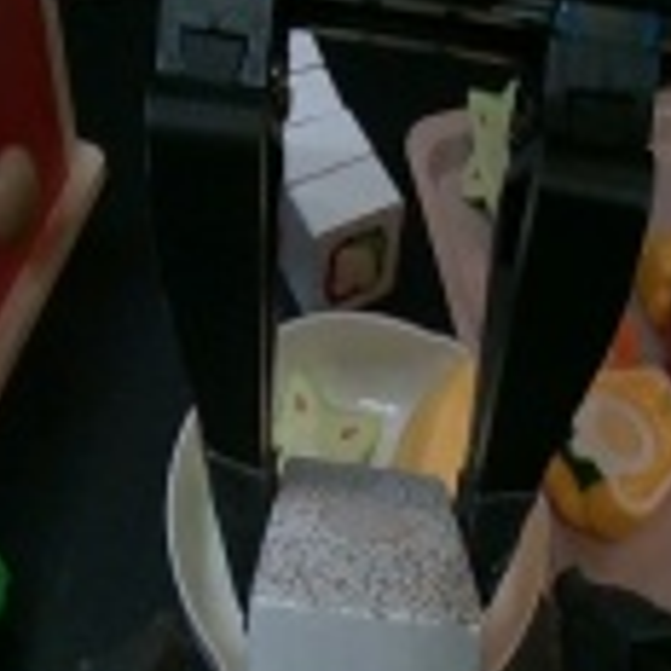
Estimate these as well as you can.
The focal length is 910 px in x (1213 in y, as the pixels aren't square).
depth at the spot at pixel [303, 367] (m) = 0.339
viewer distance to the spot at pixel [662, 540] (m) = 0.342
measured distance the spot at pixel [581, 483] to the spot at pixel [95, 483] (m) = 0.179
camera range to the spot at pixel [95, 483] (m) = 0.334
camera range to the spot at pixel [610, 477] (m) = 0.328
